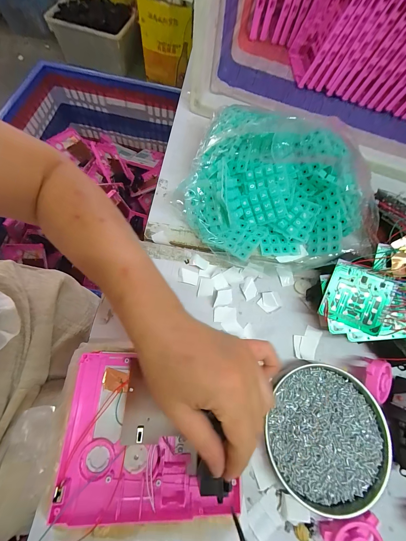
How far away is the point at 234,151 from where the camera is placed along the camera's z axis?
32.4cm

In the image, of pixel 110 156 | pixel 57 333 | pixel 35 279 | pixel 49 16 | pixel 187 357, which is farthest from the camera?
pixel 49 16

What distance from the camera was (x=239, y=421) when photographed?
149 millimetres

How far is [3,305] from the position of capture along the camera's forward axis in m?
0.307

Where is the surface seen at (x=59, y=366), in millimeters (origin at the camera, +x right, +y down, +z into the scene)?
(-224, 151, 362)

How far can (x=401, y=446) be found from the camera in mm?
259

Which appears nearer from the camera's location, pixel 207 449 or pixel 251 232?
pixel 207 449

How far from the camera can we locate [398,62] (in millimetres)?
411

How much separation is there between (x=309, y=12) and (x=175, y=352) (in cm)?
68.5

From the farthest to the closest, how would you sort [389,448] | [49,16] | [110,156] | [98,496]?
[49,16], [110,156], [389,448], [98,496]

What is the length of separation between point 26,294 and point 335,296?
45.3cm

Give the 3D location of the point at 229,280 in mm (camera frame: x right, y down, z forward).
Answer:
(38, 14, 330)

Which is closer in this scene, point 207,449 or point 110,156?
point 207,449

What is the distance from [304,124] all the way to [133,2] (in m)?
1.688

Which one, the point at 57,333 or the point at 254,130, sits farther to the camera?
the point at 57,333

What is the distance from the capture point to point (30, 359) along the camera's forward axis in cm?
32.7

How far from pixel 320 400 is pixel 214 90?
53.7 cm

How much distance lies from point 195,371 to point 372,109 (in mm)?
624

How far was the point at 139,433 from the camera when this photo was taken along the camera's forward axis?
21.5cm

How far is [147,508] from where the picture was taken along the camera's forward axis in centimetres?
20.6

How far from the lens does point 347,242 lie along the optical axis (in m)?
0.334

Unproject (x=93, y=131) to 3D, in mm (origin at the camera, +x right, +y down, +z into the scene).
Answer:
(-508, -645, 1078)

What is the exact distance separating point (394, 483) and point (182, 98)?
0.660 m
